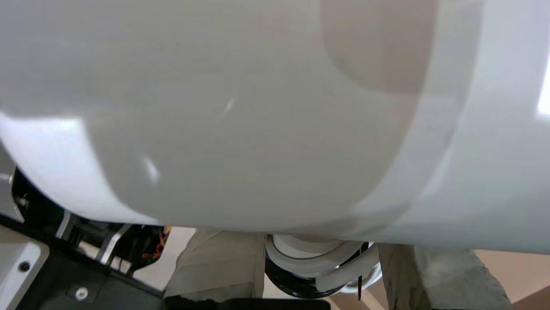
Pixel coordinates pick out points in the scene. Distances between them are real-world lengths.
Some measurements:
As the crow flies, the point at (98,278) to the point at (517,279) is 64 cm.
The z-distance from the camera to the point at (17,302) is 33 cm.
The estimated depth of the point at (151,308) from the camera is 35 cm.
